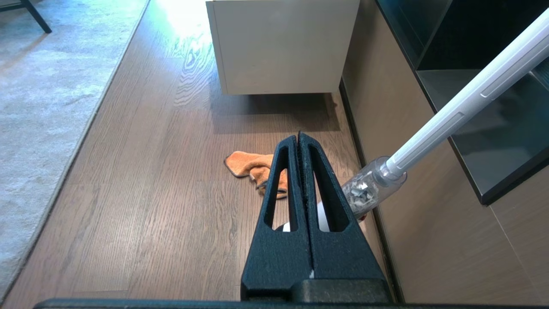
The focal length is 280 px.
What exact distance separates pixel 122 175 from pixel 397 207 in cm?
77.5

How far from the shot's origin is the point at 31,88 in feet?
3.437

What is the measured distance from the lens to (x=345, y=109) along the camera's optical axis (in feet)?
3.307

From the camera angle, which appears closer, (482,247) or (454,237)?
(482,247)

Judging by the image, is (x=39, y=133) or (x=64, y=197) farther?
(x=39, y=133)

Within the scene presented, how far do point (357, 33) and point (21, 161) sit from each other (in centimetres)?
111.0

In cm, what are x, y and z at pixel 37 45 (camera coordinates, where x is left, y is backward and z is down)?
(105.7, -121.0, -48.3)

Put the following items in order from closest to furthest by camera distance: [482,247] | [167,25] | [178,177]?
[482,247] < [178,177] < [167,25]

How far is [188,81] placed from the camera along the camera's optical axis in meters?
1.091

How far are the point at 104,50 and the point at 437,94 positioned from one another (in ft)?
4.275

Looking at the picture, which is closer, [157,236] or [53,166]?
[157,236]

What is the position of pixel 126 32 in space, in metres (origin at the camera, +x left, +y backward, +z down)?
(0.699, -1.283, -0.570)

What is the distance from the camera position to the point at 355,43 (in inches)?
34.33

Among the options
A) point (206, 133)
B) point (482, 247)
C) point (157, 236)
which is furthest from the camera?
point (206, 133)

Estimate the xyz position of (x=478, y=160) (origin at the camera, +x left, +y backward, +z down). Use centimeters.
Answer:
(-30.1, -40.6, 0.9)

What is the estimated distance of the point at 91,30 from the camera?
4.236ft

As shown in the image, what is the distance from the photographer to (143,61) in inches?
45.76

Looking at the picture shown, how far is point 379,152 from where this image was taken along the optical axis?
0.715m

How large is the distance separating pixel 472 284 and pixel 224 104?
0.869m

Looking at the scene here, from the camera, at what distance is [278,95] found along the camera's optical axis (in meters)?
1.054

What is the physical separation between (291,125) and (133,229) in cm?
57.3

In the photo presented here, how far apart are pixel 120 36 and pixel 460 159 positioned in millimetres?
1418

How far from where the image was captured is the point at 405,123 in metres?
0.577
